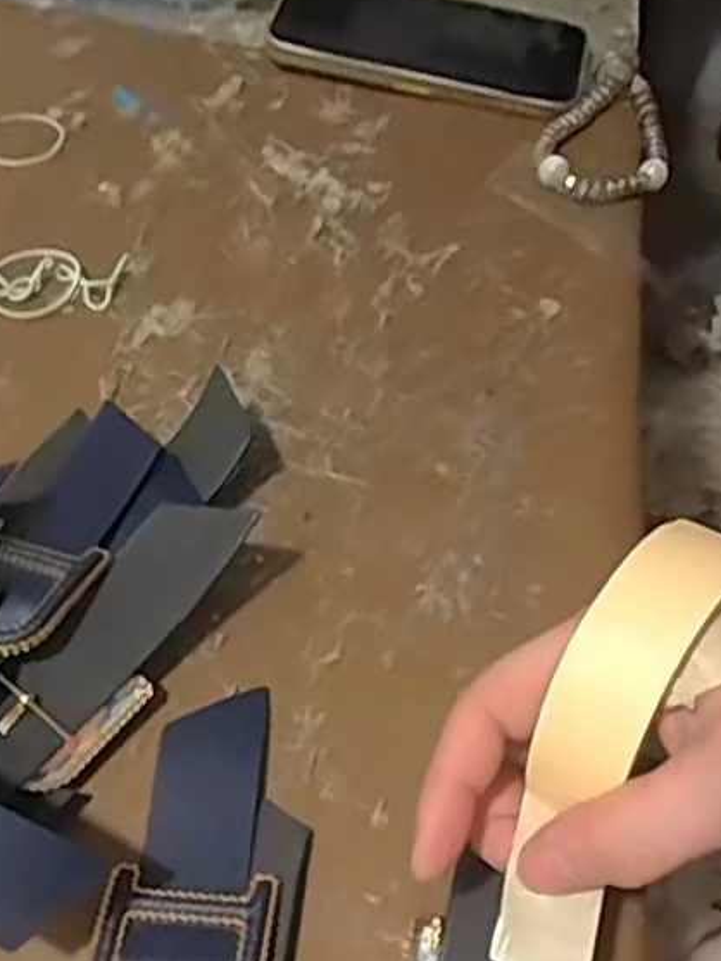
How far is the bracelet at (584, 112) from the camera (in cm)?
50.6
